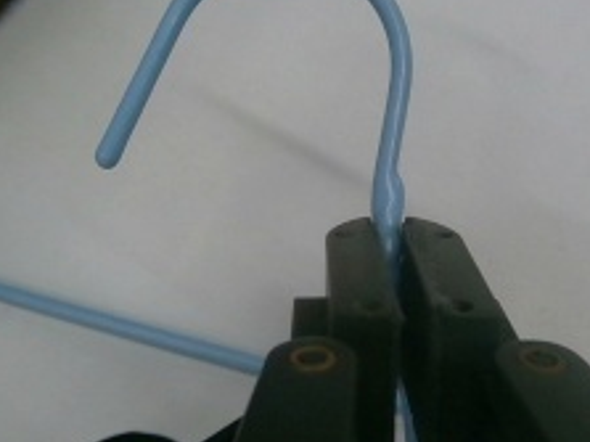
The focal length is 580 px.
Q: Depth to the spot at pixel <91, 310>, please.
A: Approx. 6.3 inches.
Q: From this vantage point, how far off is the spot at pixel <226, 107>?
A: Approx. 7.0 inches.
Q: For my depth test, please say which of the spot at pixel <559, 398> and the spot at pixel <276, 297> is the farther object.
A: The spot at pixel <276, 297>.
